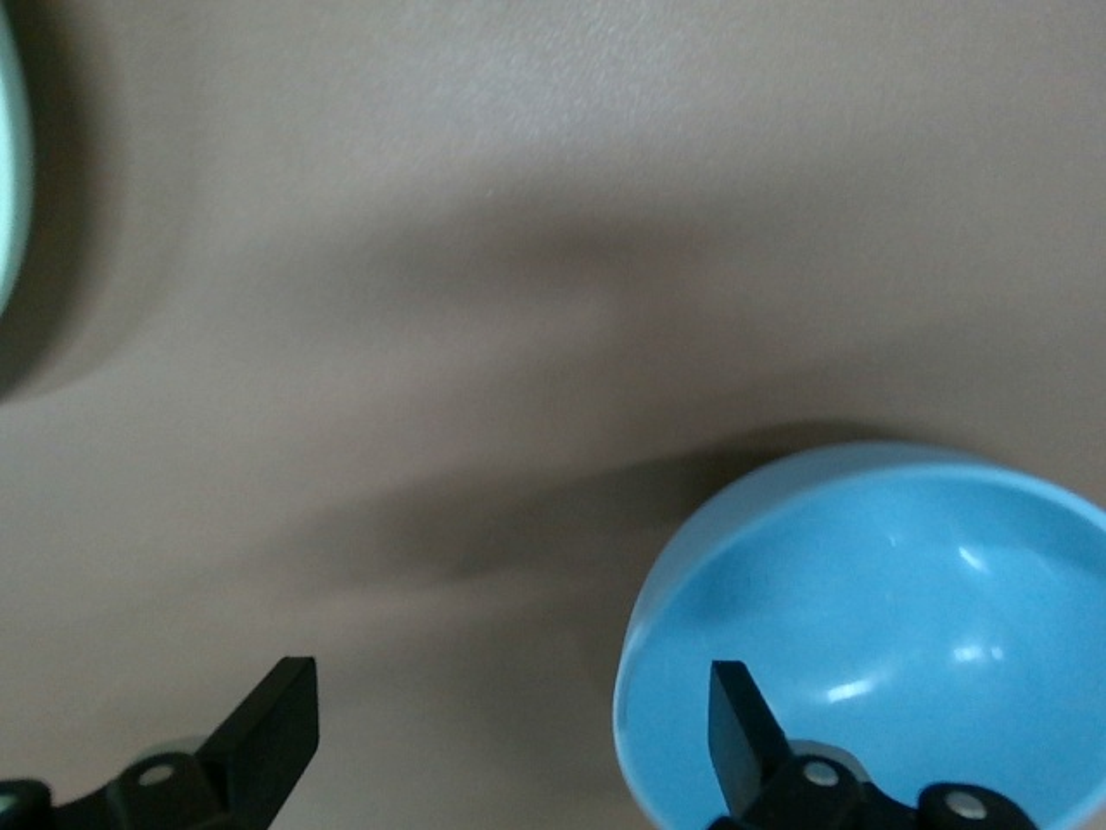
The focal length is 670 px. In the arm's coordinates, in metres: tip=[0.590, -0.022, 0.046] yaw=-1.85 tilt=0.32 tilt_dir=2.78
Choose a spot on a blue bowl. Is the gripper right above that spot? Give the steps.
Blue bowl: pixel (899, 642)
Where the gripper would land: (529, 558)
Offset right in the image ≈ 0.114 m
Offset up in the image ≈ -0.021 m
Image right, in the arm's axes = (cos(yaw), sin(yaw)) = (cos(-1.85), sin(-1.85)) = (-0.276, -0.961)
Image up, in the arm's axes = (-sin(yaw), cos(yaw)) = (0.961, -0.276)
Move = offset right × image right + offset up × image up = 0.114 × (-0.276, -0.961) + (-0.021) × (0.961, -0.276) = (-0.052, -0.104) m
New position = tip + move = (0.590, -0.022) + (-0.052, -0.104) = (0.538, -0.126) m
Length of the move = √((-0.052)² + (-0.104)²) = 0.116 m
Lined up (within 0.02 m)? 0.116 ≥ 0.02, so no
